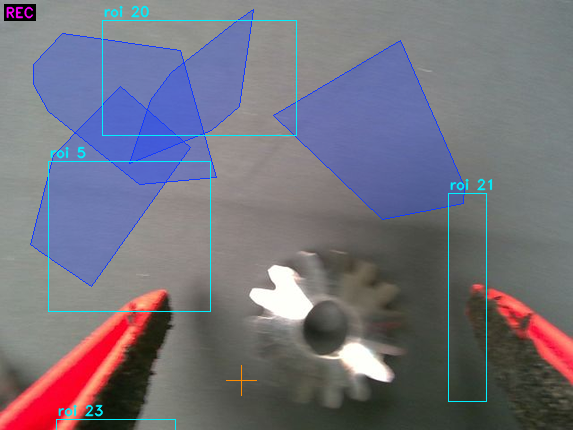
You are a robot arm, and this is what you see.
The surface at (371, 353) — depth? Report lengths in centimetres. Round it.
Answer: 9 centimetres
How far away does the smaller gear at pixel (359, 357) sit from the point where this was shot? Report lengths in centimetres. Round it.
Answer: 9 centimetres
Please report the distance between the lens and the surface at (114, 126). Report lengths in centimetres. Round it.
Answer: 12 centimetres
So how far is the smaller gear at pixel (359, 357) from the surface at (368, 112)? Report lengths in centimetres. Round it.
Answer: 8 centimetres
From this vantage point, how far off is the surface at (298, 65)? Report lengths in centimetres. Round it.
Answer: 12 centimetres
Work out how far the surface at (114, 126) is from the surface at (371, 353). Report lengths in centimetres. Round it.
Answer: 11 centimetres
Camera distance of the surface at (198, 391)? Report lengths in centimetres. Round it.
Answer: 12 centimetres
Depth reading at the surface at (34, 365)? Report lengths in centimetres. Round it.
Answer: 12 centimetres
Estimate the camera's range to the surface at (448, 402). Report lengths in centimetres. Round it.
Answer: 11 centimetres
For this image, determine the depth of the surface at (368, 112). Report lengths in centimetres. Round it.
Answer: 12 centimetres
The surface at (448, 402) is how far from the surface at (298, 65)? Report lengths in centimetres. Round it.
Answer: 13 centimetres
